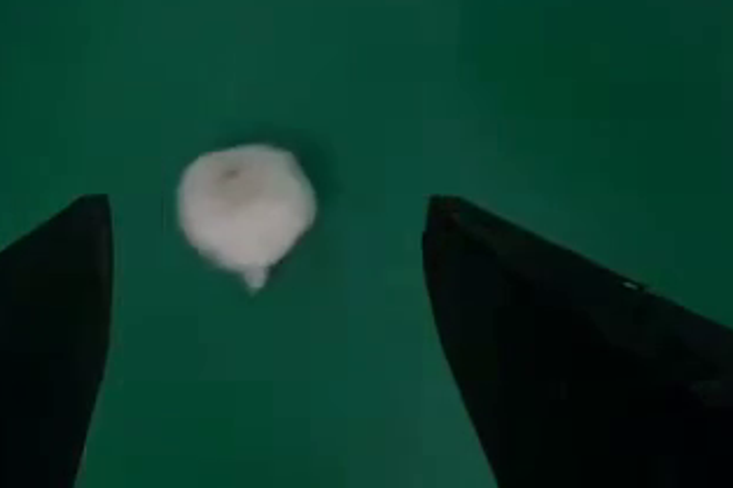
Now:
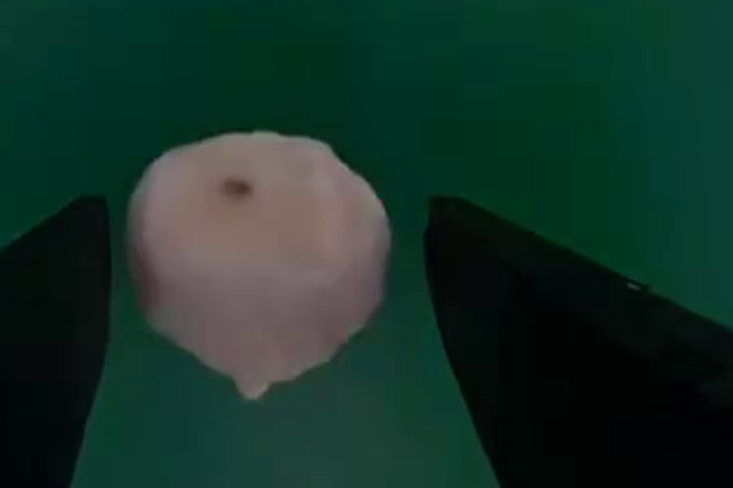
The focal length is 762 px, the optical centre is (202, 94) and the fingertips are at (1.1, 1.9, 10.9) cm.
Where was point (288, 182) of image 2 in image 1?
[258, 169]
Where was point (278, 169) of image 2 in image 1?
[254, 164]
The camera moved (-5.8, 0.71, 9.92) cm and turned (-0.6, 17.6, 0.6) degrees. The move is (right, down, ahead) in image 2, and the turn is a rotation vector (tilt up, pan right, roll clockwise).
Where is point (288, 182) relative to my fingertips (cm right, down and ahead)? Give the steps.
Match in image 1: (258, 169)
Lens distortion: small
With the camera's turn undone = (258, 169) rotated by (0.6, -17.6, -0.6) degrees = (21, 163)
Parallax in x = 21 - 288 = -267 px
Pixels from centre = 21 - 202 = -181 px
Depth = (focal length · move right - pixels from centre · move ahead) / parallax = (762 · (-5.8) - (-181) · 9.92) / (-267) = (-4419.6 - (-1795.52)) / (-267) = -2624.08 / (-267) = 9.8 cm
Right of the camera = (x - centre x) · depth / focal length = (288 - 202) · 9.8 / 762 = 1.1 cm
Down from the camera = (y - centre y) · depth / focal length = (182 - 94) · 9.8 / 762 = 1.1 cm
Offset = (right, down, depth) - fingertips = (1.1, 1.1, 9.8) - (1.1, 1.9, 10.9) = (0.0, -0.8, -1.1) cm
Between the fingers? maybe
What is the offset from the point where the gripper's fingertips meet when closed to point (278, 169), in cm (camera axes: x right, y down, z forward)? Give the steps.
Match in image 1: (254, 164)
Lens distortion: small
With the camera's turn undone = (254, 164) rotated by (0.6, -17.6, -0.6) degrees = (17, 158)
Parallax in x = 17 - 278 = -261 px
Pixels from centre = 17 - 202 = -185 px
Depth = (focal length · move right - pixels from centre · move ahead) / parallax = (762 · (-5.8) - (-185) · 9.92) / (-261) = (-4419.6 - (-1835.2)) / (-261) = -2584.4 / (-261) = 9.9 cm
Right of the camera = (x - centre x) · depth / focal length = (278 - 202) · 9.9 / 762 = 1.0 cm
Down from the camera = (y - centre y) · depth / focal length = (169 - 94) · 9.9 / 762 = 1.0 cm
Offset = (right, down, depth) - fingertips = (1.0, 1.0, 9.9) - (1.1, 1.9, 10.9) = (-0.1, -0.9, -1.0) cm
Between the fingers? maybe
